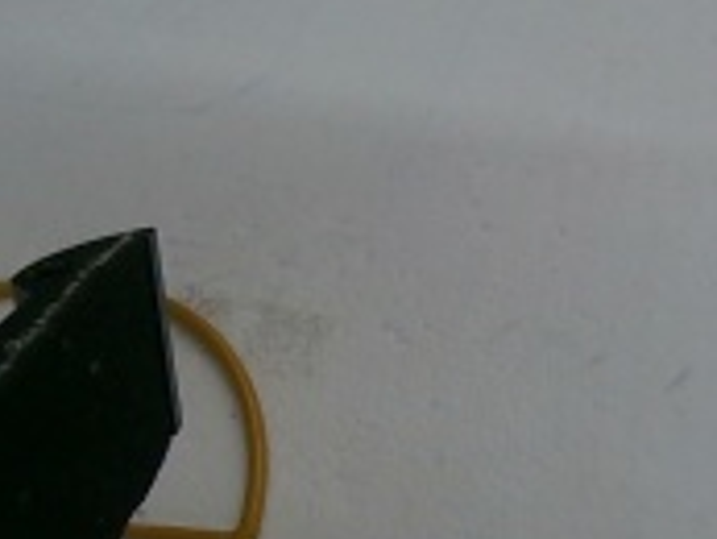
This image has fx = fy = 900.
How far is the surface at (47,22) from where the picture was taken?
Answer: Its depth is about 16.3 in.
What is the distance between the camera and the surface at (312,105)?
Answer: Roughly 13.5 in from the viewpoint.
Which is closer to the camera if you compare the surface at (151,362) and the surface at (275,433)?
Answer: The surface at (151,362) is nearer the lens.
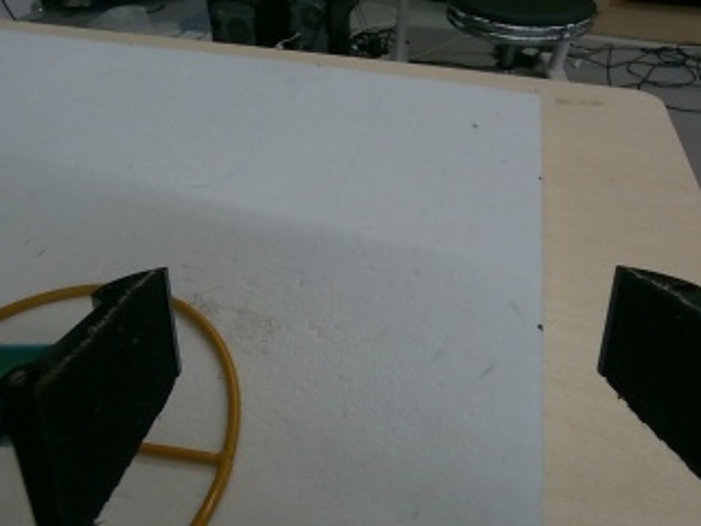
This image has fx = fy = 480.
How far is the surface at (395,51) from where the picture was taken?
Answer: Its depth is about 71.9 in.
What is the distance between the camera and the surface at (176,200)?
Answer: Roughly 11.7 in from the viewpoint.
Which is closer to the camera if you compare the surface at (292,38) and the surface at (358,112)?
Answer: The surface at (358,112) is nearer the lens.
